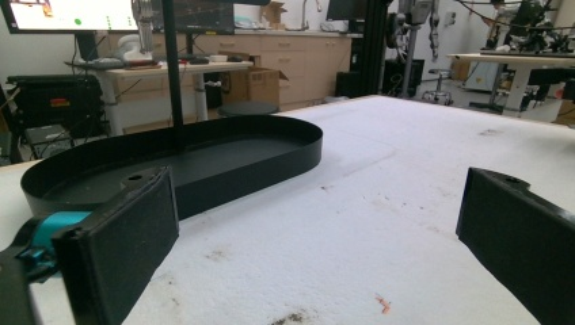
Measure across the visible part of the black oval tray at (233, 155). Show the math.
Physical span ≈ 25.0 cm
Opposite edges: (27, 199), (320, 148)
Span in the image = √((320 − 27)² + (199 − 148)²) = 297 px
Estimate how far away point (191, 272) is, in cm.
18.1
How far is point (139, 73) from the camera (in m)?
1.238
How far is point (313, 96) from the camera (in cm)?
346.5
